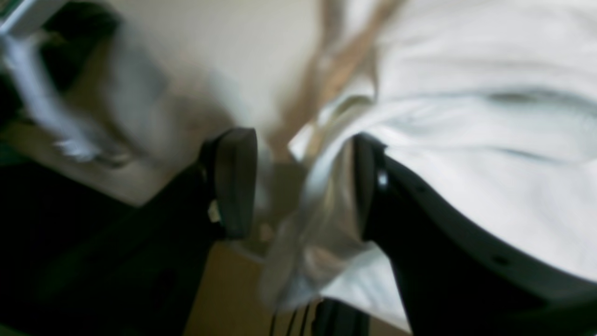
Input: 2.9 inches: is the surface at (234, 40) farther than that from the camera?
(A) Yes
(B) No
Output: A
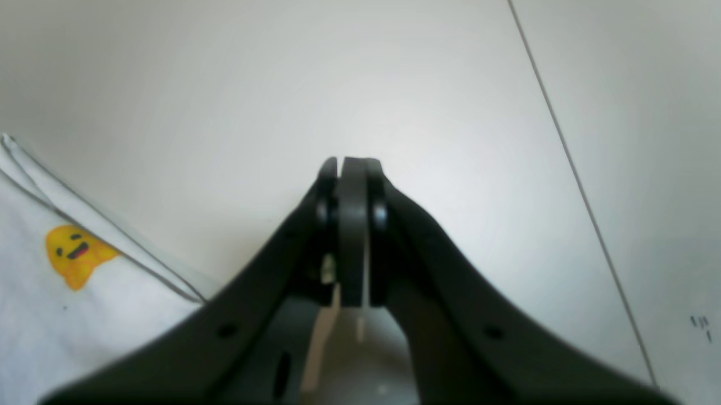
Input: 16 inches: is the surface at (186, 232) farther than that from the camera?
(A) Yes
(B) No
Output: B
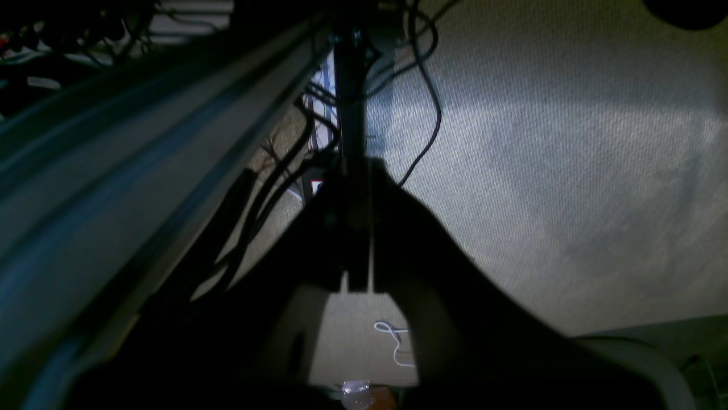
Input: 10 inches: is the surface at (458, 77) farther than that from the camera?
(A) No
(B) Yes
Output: B
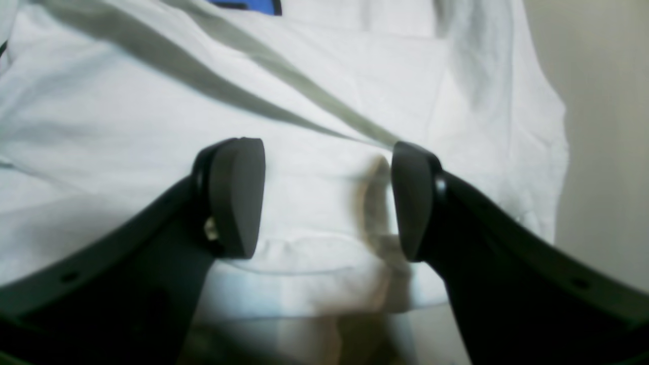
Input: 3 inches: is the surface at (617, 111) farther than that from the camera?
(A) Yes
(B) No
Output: A
